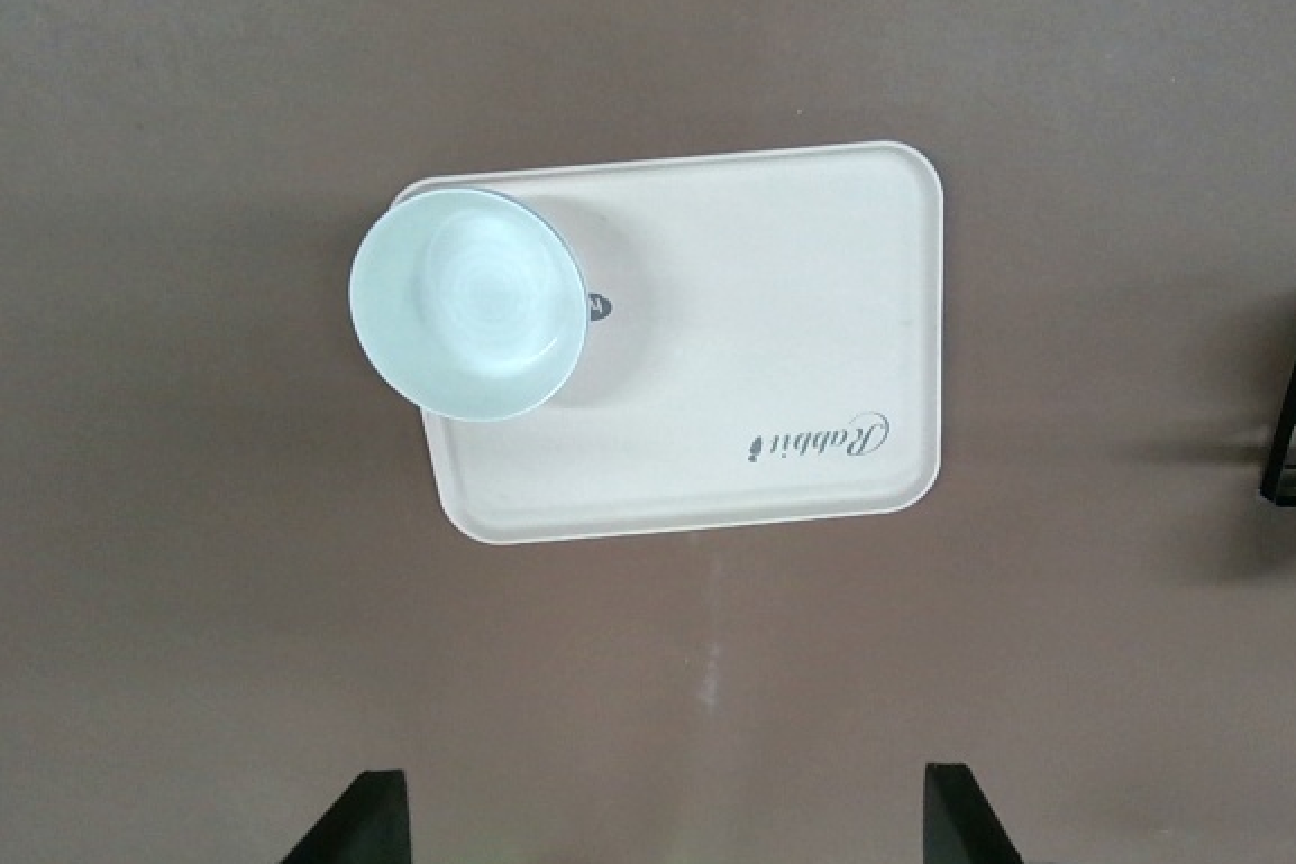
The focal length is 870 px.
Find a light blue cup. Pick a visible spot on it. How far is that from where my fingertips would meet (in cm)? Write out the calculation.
Where the fingertips would meet: at (671, 782), depth ≈ 16.4 cm
Light blue cup: at (466, 288), depth ≈ 47.6 cm
Ahead = object depth - fingertip depth = 47.6 - 16.4 = 31.2 cm
Right of the fingertips ≈ -13.2 cm
Down from the fingertips ≈ -15.3 cm
Straight-line distance = √(ahead² + right² + down²) = √(31.2² + (-13.2)² + (-15.3)²) = 37.2 cm
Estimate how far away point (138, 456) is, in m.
0.524
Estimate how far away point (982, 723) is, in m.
0.618
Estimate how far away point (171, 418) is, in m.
0.517
